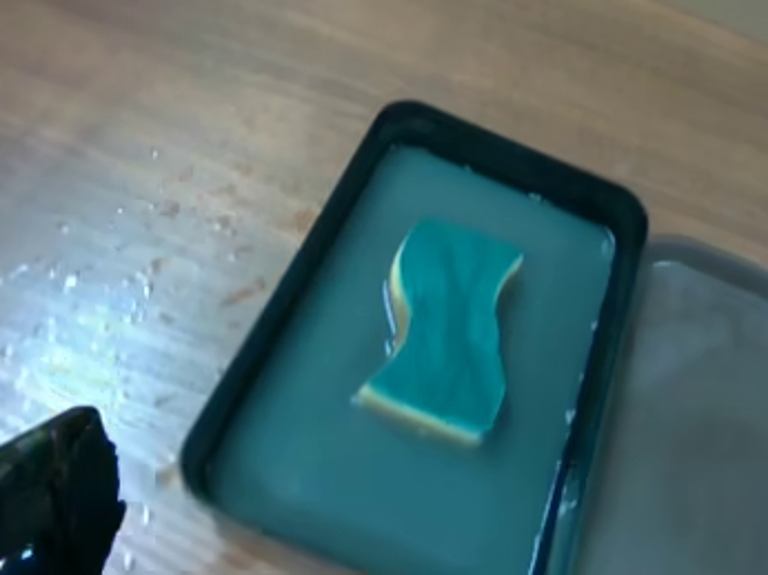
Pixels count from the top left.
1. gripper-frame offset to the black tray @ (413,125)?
In gripper coordinates, the offset from the fingertips to the black tray @ (413,125) is 1.6 inches left, 4.0 inches down and 14.9 inches forward.
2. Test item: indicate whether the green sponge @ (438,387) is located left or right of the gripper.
left
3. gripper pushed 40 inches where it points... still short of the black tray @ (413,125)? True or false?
false
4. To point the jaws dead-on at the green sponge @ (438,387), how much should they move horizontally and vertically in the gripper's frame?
The gripper should go 0.7 inches left and 7.2 inches down.
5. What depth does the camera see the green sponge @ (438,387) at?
The depth is 14.7 inches.
